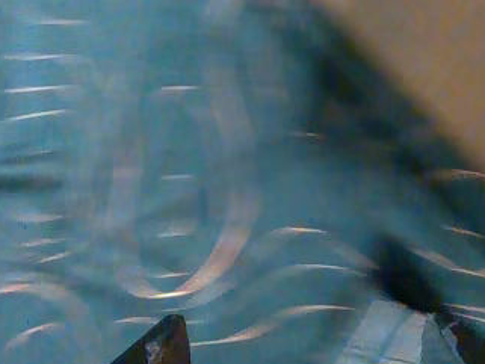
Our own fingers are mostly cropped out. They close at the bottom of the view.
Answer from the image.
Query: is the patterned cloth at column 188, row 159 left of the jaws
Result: yes
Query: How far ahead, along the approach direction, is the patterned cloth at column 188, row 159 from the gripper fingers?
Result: approximately 9.5 centimeters
